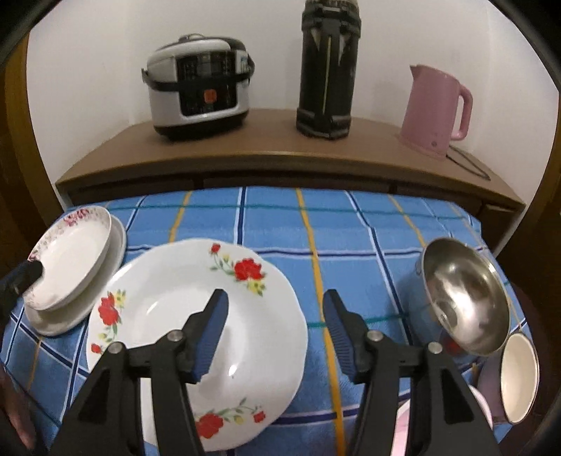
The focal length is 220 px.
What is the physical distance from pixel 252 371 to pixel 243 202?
20.8cm

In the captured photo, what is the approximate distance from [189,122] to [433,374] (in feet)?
1.373

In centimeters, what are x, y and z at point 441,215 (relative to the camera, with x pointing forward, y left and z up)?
(29.4, -29.6, 4.3)

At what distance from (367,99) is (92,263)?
0.816 m

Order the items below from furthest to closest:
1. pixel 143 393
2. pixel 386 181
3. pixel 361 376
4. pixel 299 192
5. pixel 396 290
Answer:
pixel 386 181
pixel 299 192
pixel 396 290
pixel 143 393
pixel 361 376

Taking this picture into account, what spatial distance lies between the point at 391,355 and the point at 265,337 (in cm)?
10.6

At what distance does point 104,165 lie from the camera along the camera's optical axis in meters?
0.304

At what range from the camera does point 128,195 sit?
33.1 cm

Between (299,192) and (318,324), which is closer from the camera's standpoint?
(318,324)

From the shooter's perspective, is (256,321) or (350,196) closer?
(256,321)

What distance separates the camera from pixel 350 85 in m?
0.305

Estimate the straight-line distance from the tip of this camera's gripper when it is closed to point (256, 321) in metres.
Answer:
0.045

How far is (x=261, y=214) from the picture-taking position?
26.5 cm

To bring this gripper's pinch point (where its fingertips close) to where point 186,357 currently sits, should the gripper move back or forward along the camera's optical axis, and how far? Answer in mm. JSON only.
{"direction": "back", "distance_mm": 62}

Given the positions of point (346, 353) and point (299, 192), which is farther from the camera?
point (299, 192)

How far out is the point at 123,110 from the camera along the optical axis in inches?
19.11

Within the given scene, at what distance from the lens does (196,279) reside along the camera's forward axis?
7.31 inches

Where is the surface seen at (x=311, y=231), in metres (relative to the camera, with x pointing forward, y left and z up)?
(0.247, -0.043, 0.010)

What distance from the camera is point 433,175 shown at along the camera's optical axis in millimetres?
322

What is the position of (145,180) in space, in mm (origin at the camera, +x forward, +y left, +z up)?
(319, 227, 104)

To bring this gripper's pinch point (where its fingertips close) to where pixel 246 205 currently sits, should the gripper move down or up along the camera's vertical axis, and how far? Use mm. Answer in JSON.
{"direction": "up", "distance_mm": 82}

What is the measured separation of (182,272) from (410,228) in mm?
292

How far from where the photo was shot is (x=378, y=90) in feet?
1.718

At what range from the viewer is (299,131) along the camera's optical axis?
1.285 feet

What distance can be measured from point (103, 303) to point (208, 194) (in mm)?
206

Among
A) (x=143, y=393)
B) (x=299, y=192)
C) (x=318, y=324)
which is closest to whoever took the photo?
(x=143, y=393)

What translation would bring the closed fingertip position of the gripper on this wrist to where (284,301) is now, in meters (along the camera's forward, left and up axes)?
(0.031, -0.007, -0.011)
